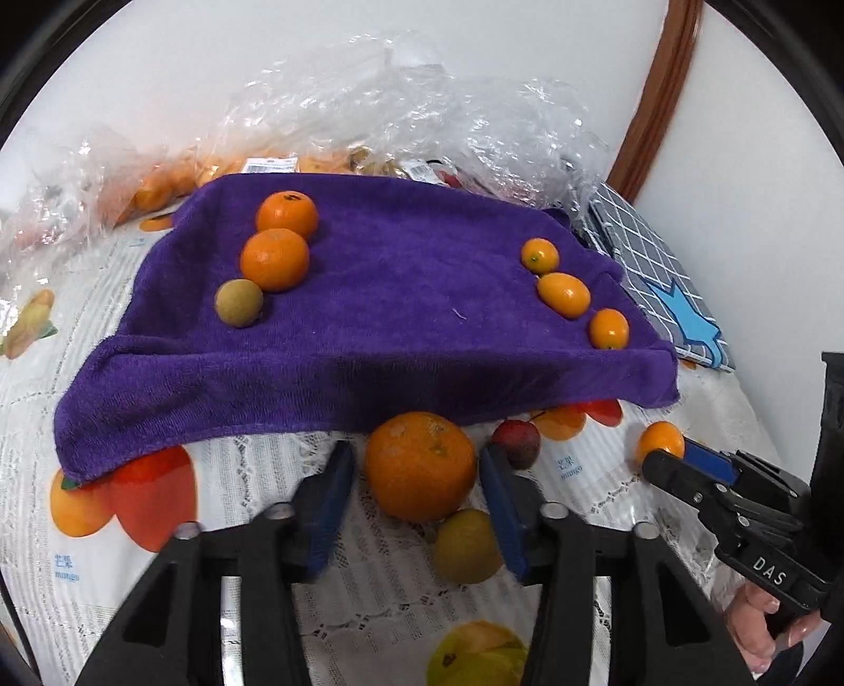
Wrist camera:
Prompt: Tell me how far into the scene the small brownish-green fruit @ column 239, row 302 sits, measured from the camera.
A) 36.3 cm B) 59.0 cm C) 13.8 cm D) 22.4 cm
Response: C

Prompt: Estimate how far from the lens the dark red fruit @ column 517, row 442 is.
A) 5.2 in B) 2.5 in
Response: A

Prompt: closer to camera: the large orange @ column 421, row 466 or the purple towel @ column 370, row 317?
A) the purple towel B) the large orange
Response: B

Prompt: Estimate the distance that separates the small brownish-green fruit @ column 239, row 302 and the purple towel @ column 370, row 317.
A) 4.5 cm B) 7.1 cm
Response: B

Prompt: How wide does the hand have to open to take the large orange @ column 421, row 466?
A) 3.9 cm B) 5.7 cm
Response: A

